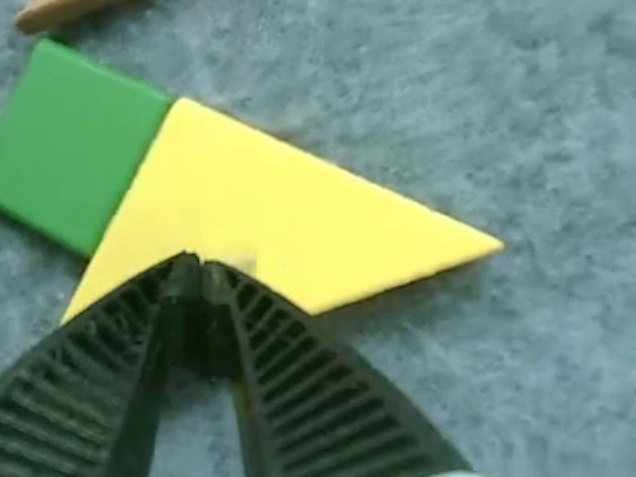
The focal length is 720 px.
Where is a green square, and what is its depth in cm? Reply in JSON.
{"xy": [74, 134], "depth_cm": 14.7}
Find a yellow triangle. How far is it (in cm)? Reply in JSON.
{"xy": [225, 193], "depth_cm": 13.7}
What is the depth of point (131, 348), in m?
0.10
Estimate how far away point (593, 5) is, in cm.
14.2
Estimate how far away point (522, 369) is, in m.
0.13
